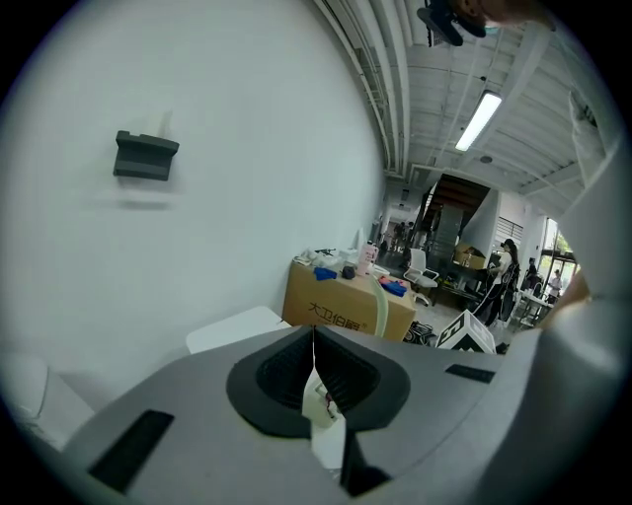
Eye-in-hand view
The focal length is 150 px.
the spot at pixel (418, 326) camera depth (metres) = 1.29
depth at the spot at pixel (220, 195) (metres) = 0.45
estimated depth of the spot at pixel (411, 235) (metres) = 3.49
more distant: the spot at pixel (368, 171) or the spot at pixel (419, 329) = spot at pixel (368, 171)
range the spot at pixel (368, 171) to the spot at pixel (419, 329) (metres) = 2.03
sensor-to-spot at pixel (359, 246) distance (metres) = 2.15
